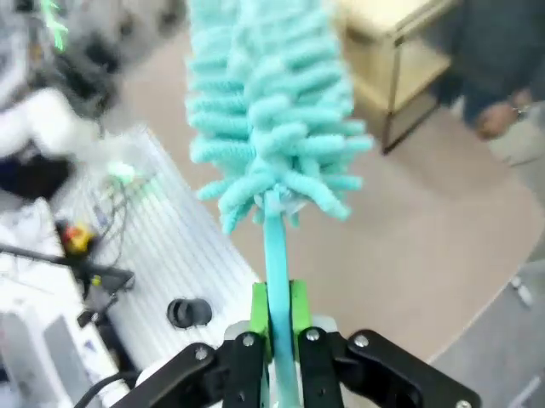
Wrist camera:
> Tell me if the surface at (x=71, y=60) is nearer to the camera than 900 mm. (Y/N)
N
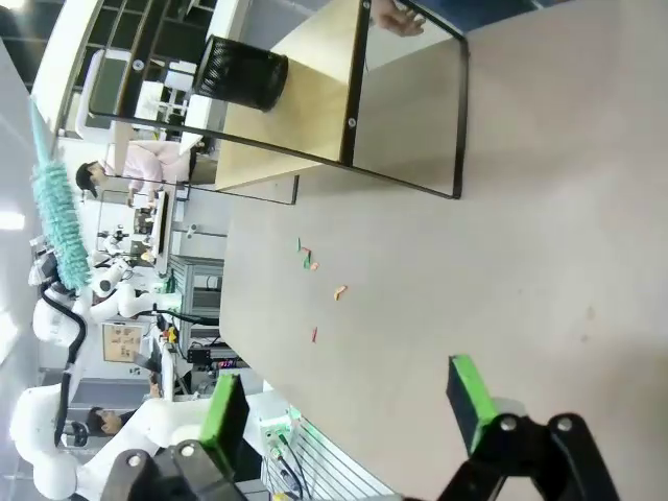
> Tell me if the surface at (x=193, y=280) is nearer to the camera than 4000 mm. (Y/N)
Y
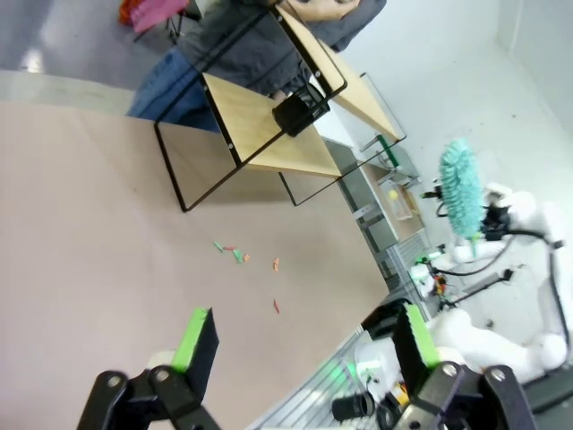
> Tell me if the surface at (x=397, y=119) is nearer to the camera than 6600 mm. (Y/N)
Y
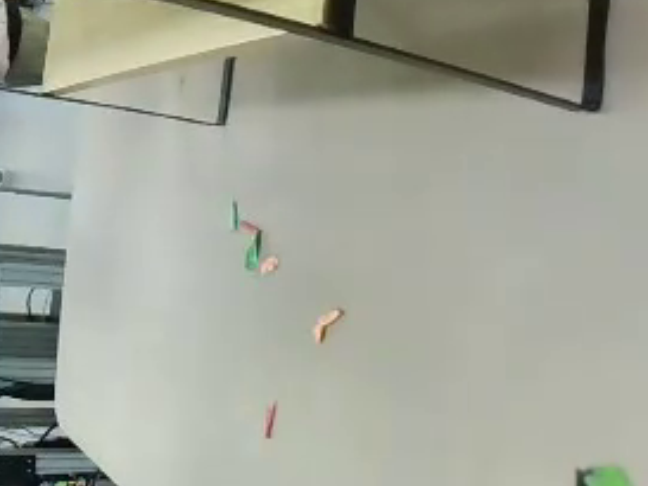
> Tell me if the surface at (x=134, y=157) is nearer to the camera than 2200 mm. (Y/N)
Y
